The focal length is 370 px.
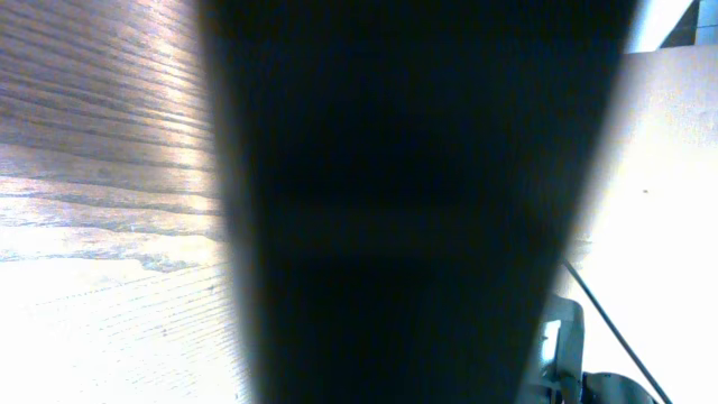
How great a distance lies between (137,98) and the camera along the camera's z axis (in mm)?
191

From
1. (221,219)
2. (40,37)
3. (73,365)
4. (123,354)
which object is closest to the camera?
(40,37)

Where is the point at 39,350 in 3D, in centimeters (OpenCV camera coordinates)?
(-14.6, 6.7, 16.3)

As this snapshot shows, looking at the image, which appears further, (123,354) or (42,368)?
(123,354)

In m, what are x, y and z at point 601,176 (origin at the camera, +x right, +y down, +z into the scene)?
(0.522, -0.054, 0.785)

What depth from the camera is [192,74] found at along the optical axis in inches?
8.58

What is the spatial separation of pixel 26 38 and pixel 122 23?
43 mm

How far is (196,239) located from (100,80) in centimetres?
10.2

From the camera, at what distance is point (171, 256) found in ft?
0.710

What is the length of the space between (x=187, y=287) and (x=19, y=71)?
0.452ft

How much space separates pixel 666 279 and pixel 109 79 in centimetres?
96.1

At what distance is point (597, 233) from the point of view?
2.613 ft

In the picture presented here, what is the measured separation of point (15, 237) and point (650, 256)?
96.1cm

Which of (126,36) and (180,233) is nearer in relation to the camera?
(126,36)

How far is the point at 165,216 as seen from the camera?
0.211m

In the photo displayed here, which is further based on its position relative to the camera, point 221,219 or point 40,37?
point 221,219

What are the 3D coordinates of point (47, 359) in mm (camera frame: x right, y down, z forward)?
(-145, 73, 166)

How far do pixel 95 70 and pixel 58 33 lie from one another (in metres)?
0.019

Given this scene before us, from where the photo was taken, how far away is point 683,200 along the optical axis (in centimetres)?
71.8

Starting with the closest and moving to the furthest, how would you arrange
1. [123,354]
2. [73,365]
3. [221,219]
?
[73,365] → [123,354] → [221,219]

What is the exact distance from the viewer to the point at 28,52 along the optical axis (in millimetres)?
151

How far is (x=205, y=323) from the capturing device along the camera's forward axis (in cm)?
24.3

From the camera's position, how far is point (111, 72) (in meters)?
0.179
